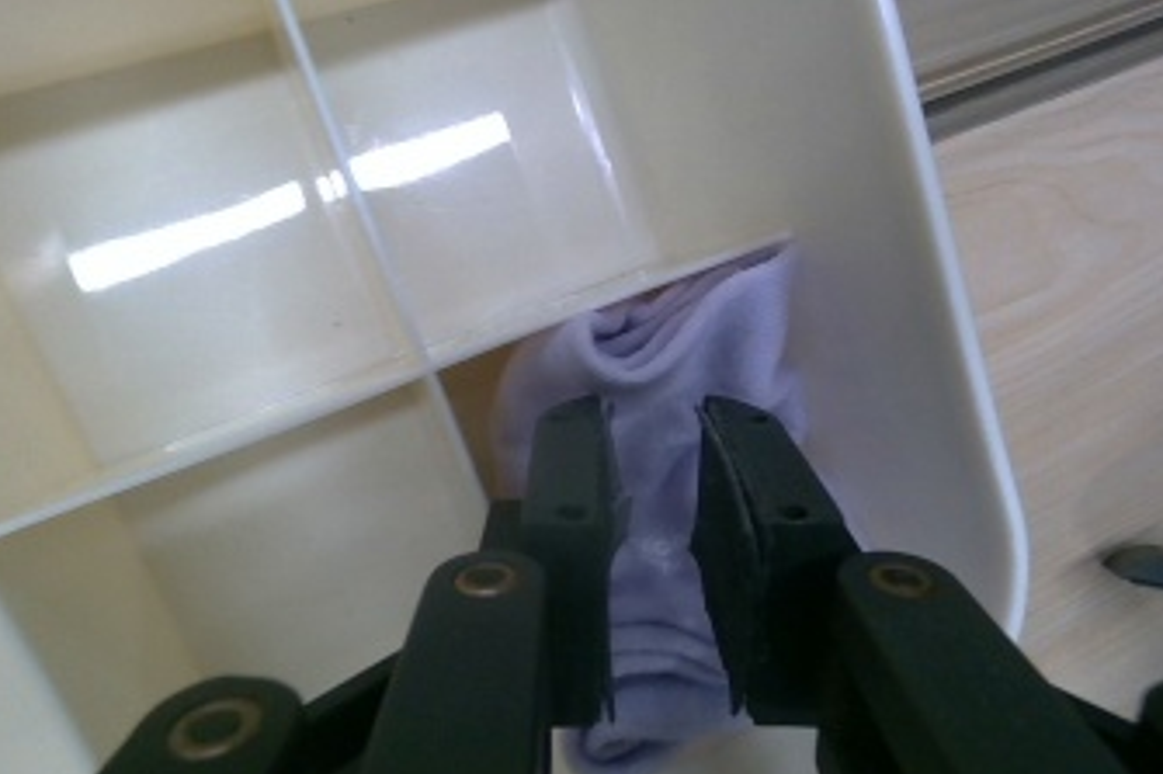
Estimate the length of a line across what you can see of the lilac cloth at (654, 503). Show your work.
Physical size ≈ 5.8 cm
Endpoints: (641, 299), (670, 752)
Size in pixels = sqrt((670 - 641)^2 + (752 - 299)^2) = 454 px
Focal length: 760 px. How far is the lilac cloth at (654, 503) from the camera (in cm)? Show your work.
Depth = focal length * physical size / size in pixels = 760 * 5.8 / 454 = 9.7 cm
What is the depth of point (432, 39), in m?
0.140
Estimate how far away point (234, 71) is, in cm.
13.1
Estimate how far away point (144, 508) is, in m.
0.133
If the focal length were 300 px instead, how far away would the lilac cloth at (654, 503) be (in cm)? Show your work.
Depth = focal length * physical size / size in pixels = 300 * 5.8 / 454 = 3.8 cm
